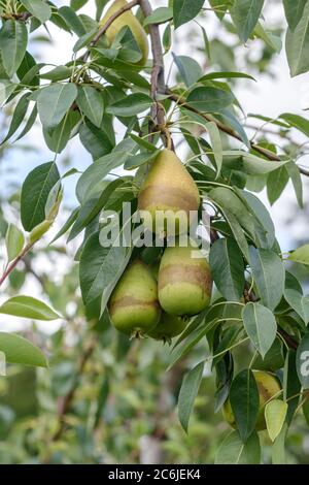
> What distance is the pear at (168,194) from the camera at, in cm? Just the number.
137.0
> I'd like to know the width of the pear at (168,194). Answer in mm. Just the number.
64
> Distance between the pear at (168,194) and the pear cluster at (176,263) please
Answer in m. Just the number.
0.082
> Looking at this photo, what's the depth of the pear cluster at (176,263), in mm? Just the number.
1401
